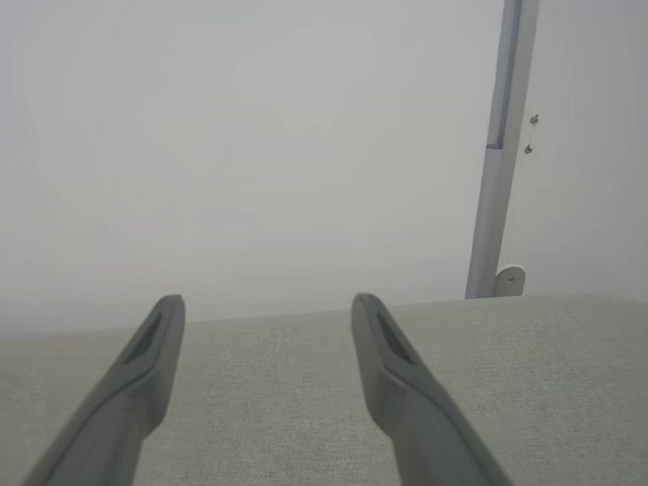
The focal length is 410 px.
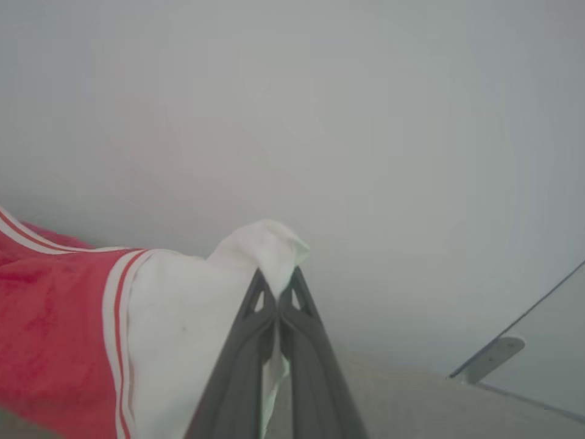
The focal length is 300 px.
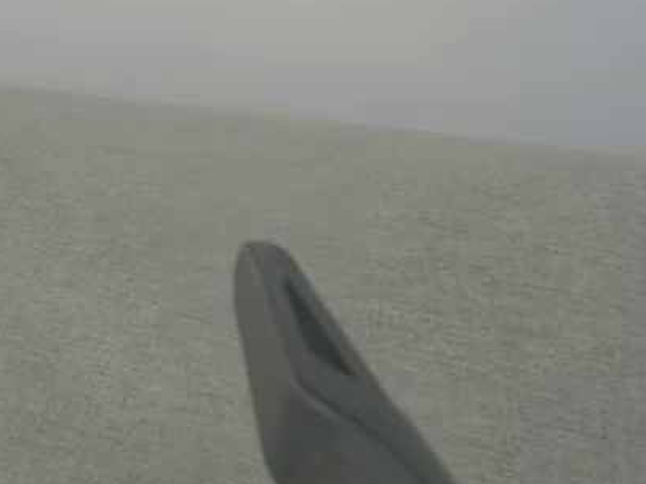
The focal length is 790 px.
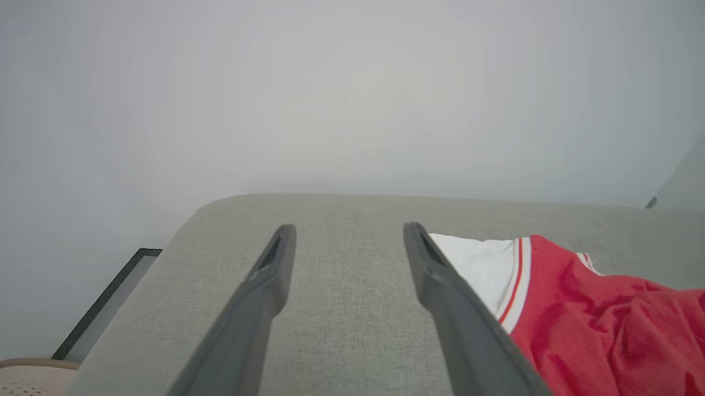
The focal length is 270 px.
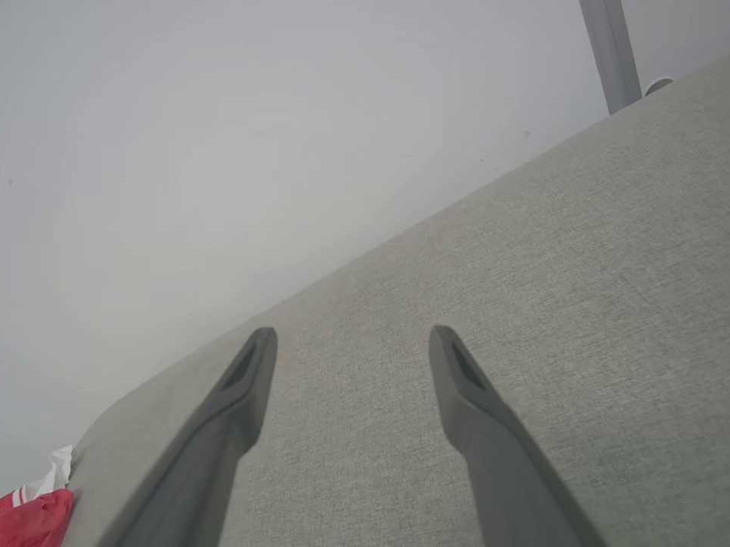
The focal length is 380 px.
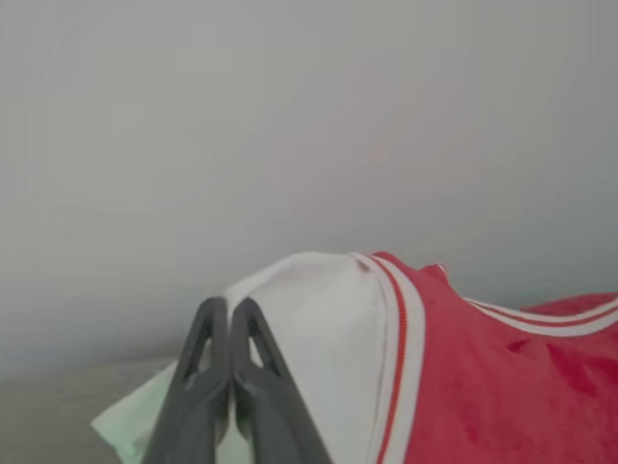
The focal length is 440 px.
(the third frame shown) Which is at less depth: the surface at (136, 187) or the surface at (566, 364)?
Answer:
surface at (566, 364)
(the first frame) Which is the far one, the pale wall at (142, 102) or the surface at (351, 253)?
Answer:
surface at (351, 253)
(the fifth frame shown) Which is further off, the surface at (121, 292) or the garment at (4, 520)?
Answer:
surface at (121, 292)
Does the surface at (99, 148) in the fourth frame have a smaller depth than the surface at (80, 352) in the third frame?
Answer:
No
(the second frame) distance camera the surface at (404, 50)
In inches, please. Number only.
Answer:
11
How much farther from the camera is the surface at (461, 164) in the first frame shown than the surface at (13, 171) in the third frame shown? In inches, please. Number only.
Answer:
9
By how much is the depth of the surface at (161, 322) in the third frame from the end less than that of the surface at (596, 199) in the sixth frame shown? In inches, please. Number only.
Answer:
7
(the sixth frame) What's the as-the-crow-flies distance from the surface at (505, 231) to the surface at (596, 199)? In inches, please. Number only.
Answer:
3
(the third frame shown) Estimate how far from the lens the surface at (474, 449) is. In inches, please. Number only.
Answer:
10
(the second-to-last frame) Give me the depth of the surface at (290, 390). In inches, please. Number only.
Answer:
13
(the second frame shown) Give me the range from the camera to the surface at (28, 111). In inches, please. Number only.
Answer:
13
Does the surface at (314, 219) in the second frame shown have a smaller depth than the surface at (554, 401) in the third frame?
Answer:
No
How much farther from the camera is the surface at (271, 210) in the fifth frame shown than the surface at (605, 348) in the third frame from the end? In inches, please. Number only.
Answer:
15
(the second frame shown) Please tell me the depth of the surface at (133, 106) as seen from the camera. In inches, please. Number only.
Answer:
13
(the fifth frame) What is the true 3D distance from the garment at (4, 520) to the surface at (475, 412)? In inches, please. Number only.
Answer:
21
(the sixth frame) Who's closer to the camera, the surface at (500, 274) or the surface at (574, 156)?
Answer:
surface at (574, 156)
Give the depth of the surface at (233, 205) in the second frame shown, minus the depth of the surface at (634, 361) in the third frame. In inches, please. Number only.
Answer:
4
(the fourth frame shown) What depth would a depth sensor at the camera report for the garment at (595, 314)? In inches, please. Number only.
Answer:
10
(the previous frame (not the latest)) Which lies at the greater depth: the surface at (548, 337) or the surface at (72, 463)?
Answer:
surface at (72, 463)
